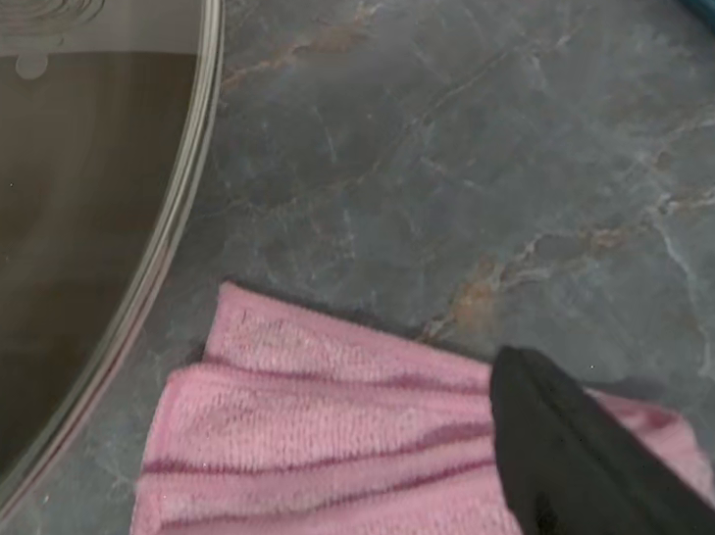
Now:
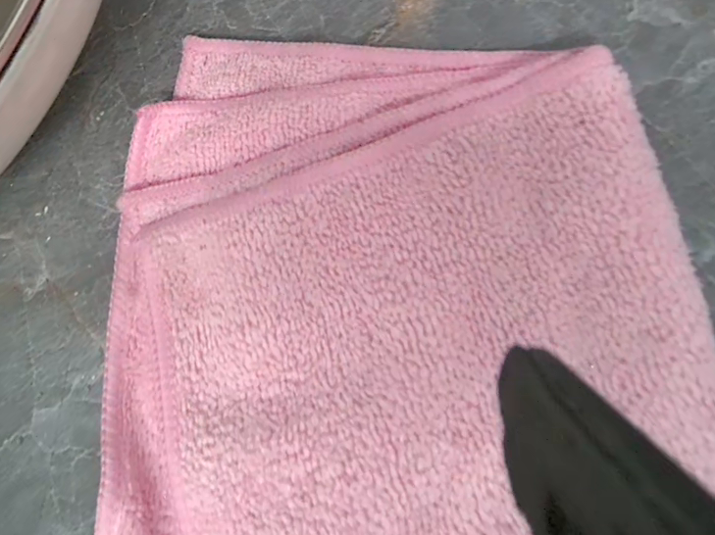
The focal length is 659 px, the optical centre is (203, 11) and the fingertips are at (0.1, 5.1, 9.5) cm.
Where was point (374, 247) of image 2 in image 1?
out of view
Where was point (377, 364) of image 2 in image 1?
out of view
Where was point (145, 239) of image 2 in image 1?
out of view
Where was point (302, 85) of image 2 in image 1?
[353, 382]
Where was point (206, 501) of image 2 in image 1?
out of view
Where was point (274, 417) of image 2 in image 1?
out of view
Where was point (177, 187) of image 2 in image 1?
[207, 483]
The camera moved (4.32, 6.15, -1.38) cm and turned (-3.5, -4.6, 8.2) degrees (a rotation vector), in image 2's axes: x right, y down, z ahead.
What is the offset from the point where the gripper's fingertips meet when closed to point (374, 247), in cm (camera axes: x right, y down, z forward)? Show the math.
Same point in image 1: out of view, so can't triangulate
Estimated depth ≈ 18.8 cm
Right of the camera ≈ 4.9 cm
Down from the camera ≈ 6.3 cm
From the fingertips = (right, down, depth) - fingertips = (4.9, 6.3, 18.8) - (0.1, 5.1, 9.5) = (4.8, 1.2, 9.3) cm
Would closing now pinch that exact spot? no
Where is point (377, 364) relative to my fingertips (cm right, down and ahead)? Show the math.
Same point in image 1: out of view, so can't triangulate
Estimated depth ≈ 17.6 cm
Right of the camera ≈ 4.6 cm
Down from the camera ≈ 8.8 cm
From the fingertips = (right, down, depth) - fingertips = (4.6, 8.8, 17.6) - (0.1, 5.1, 9.5) = (4.5, 3.7, 8.1) cm
Would closing now pinch that exact spot? no
